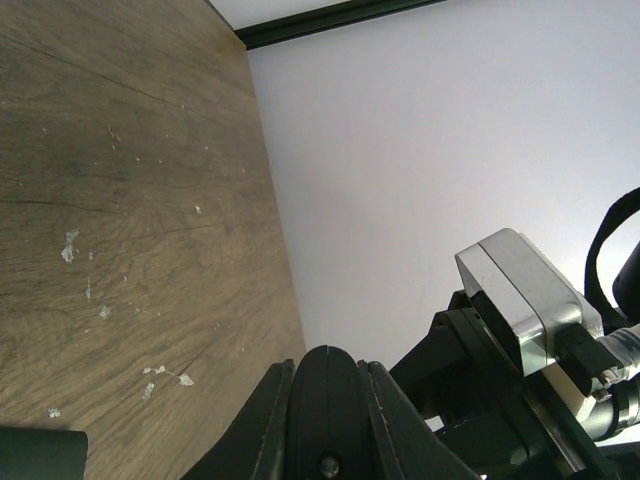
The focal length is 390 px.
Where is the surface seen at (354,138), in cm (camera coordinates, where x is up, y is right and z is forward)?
(19.3, 5.6, 72.1)

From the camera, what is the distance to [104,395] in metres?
0.230

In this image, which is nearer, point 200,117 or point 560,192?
point 200,117

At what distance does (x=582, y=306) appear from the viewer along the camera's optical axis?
0.419 ft

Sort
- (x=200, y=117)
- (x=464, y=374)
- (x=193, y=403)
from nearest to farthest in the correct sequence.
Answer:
(x=464, y=374), (x=193, y=403), (x=200, y=117)

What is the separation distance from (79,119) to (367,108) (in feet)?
1.793

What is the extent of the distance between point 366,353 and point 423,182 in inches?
13.68

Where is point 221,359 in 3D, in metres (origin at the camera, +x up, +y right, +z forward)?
(-0.115, -0.102, 0.388)

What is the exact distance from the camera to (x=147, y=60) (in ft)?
1.131

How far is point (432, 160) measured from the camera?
0.711 m

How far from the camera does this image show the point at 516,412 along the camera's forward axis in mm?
159

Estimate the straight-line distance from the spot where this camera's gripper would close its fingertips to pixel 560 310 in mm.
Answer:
85

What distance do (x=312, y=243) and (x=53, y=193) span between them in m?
0.548

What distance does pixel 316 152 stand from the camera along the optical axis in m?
0.730

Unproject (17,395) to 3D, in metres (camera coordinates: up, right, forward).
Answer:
(-0.070, -0.141, 0.179)

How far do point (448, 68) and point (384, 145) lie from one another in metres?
0.173

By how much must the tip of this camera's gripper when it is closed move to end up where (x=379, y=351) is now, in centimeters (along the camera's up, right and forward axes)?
(-17.8, 10.8, 67.5)

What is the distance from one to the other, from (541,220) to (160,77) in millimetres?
650

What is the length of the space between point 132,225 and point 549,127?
2.271 feet

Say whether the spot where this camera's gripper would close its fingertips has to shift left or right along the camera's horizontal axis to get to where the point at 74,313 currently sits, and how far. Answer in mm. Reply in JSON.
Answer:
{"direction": "left", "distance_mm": 141}

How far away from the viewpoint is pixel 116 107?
0.948 feet

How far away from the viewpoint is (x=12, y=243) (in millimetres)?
189

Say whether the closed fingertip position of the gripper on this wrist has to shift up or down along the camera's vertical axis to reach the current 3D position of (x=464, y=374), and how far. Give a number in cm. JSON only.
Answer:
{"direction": "down", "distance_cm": 2.8}

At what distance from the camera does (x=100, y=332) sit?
0.774 feet

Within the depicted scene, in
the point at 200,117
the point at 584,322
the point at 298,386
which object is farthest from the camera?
the point at 200,117

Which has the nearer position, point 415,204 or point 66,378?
point 66,378

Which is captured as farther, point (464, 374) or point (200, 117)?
point (200, 117)
